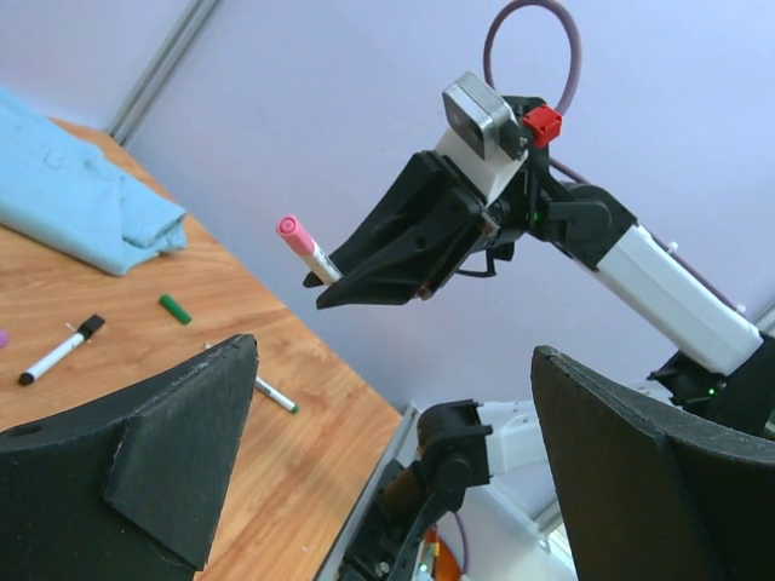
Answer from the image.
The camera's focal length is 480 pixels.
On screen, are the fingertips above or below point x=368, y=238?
Below.
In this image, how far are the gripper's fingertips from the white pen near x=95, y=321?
384 millimeters.
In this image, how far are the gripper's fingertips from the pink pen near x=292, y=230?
122 millimeters.
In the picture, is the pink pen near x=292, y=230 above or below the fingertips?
Above.
